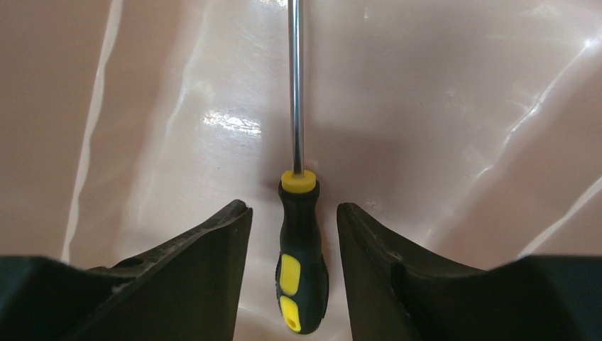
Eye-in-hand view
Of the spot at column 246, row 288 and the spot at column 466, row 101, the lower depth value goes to the spot at column 466, row 101.
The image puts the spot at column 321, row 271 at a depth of 16.1 cm.
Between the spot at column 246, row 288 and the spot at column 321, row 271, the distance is 6.5 cm.
